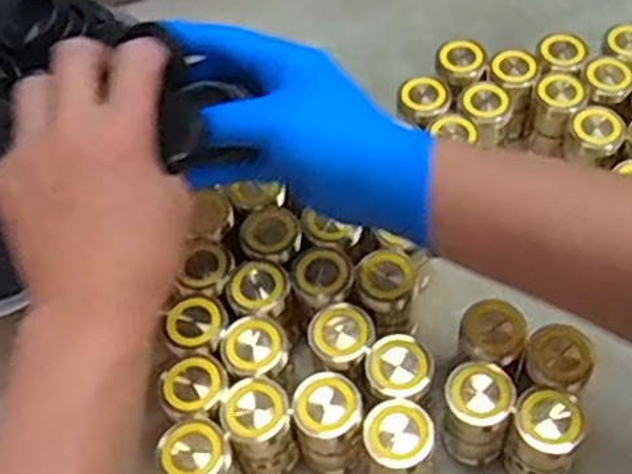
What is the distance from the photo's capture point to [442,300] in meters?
0.539

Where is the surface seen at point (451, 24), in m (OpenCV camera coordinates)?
(0.119, -0.186, 0.684)

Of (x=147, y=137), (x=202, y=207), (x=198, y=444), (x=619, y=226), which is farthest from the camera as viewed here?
(x=202, y=207)

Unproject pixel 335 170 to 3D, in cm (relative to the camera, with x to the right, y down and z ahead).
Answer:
(1.0, -3.4, 40.7)

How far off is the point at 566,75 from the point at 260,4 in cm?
29.0

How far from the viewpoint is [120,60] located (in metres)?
0.387

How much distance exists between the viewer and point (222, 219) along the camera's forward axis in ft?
1.732

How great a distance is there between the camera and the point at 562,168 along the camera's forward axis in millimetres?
350

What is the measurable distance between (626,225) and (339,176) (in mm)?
143

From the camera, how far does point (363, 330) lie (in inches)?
18.54

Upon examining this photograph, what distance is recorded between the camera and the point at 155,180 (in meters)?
0.383

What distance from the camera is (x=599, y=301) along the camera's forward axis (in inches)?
14.15

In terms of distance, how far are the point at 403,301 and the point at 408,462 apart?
0.340 feet

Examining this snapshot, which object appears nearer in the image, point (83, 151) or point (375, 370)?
point (83, 151)

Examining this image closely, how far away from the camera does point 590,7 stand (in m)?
0.674

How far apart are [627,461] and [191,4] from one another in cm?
51.6

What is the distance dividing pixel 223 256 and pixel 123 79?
15.8 cm

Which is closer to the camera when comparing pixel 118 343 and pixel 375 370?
pixel 118 343

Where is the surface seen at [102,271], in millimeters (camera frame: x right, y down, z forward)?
(-96, 15, 365)

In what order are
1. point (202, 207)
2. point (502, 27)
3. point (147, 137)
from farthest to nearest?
point (502, 27) → point (202, 207) → point (147, 137)

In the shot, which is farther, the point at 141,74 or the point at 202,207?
the point at 202,207

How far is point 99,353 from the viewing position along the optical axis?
0.350m
